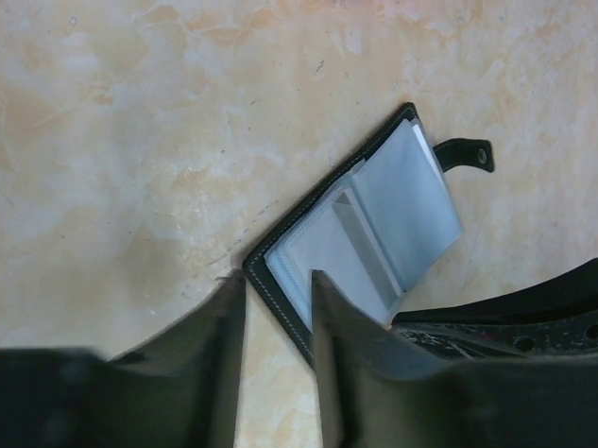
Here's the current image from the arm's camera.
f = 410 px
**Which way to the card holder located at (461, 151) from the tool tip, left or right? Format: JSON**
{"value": "right"}

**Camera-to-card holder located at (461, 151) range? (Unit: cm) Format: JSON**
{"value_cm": 27.8}

